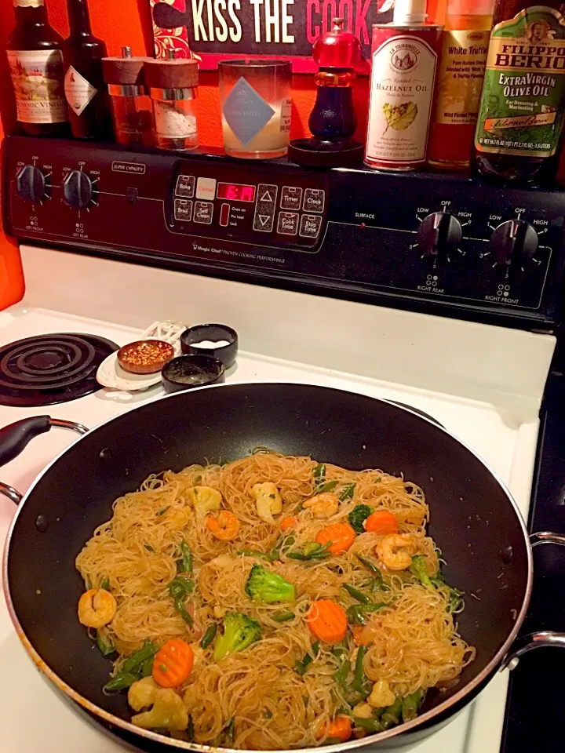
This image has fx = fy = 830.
Hey, which is nearer the camera, the glass spice jar with white contents at [173, 101] or the carrot slice at [173, 663]? the carrot slice
What would you say the width of the glass jar at [256, 107] is? about 7.0 centimeters
Depth-wise, the cauliflower piece at [164, 712] or the wooden pepper grinder at [333, 103]: which comes first? the cauliflower piece
Whats the length of the small spice jar at [129, 99] about 10.4 centimeters
Please, the length of the glass spice jar with white contents at [173, 101]? about 10.4 centimeters
How much distance separates the camera from the glass jar at [256, 107]? about 83.0 centimeters
